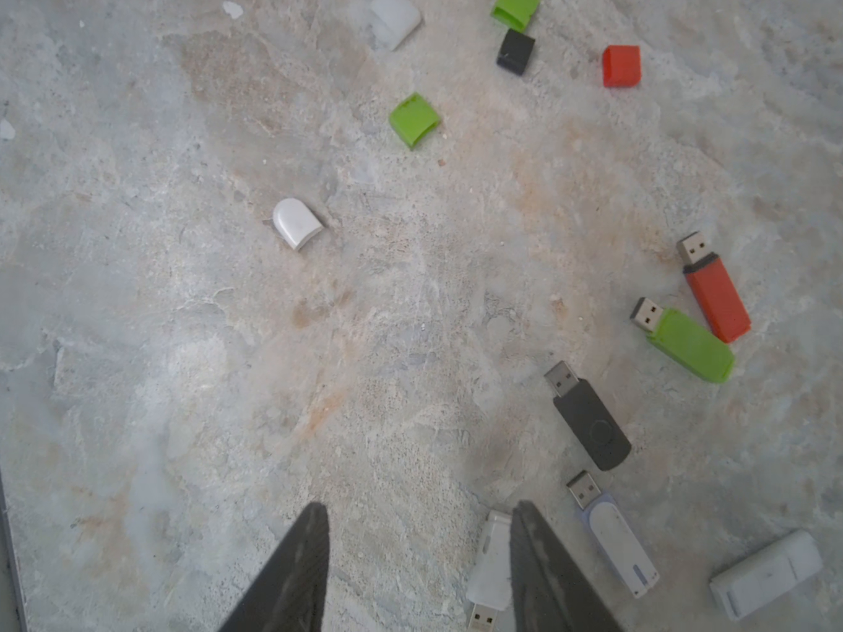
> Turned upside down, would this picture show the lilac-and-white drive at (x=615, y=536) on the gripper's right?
no
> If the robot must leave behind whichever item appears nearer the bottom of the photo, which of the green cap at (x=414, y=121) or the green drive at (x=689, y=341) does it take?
the green cap
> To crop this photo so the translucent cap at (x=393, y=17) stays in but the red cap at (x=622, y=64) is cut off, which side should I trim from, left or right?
right
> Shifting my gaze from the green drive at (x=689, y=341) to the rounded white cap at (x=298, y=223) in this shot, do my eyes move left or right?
left
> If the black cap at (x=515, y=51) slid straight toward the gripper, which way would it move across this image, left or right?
left
